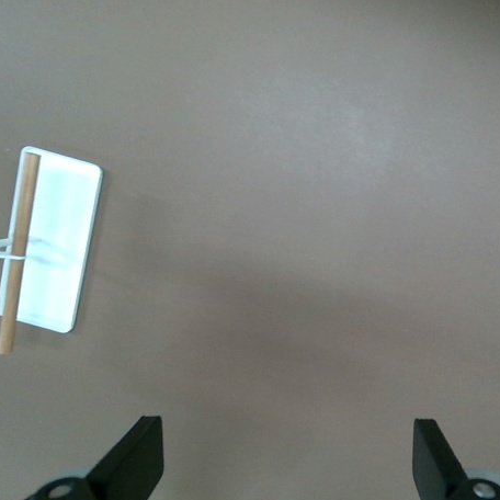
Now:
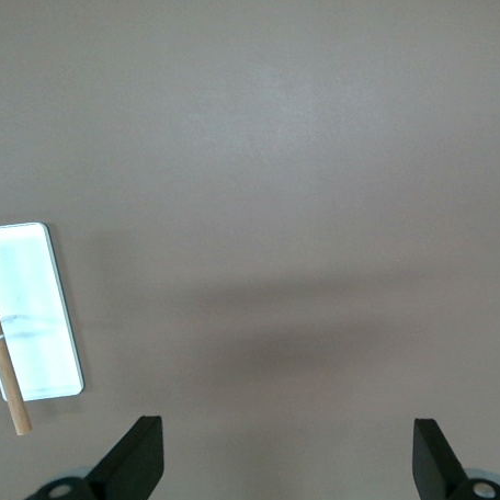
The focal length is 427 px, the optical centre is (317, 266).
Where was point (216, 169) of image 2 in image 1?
[276, 182]
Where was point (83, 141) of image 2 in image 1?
[168, 111]
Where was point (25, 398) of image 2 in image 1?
[17, 319]
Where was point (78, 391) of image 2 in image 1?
[66, 331]
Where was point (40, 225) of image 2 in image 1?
[98, 168]
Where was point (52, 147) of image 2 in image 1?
[138, 104]
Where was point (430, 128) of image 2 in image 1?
[484, 224]
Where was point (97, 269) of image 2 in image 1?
[131, 227]
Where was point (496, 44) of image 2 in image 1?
out of view
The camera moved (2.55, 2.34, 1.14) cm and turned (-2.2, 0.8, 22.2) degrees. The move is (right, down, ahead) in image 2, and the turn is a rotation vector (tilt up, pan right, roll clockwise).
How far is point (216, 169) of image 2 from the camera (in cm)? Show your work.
Same point in image 1: (276, 182)
Lens distortion: small
Corrected for the turn = (276, 182) rotated by (2.2, -0.8, -22.2) degrees = (238, 188)
Disparity in x = 238 - 216 = 22 px
Pixels from centre = 238 - 317 = -79 px
Depth = (focal length · move right - pixels from centre · move ahead) / disparity = (427 · 2.55 - (-79) · 1.14) / 22 = (1088.85 - (-90.06)) / 22 = 1178.91 / 22 = 53.6 cm
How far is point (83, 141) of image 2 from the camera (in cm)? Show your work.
Same point in image 1: (168, 111)
Lens distortion: small
Corrected for the turn = (168, 111) rotated by (2.2, -0.8, -22.2) degrees = (108, 162)
Disparity in x = 108 - 83 = 25 px
Pixels from centre = 108 - 317 = -209 px
Depth = (focal length · move right - pixels from centre · move ahead) / disparity = (427 · 2.55 - (-209) · 1.14) / 25 = (1088.85 - (-238.26)) / 25 = 1327.11 / 25 = 53.1 cm
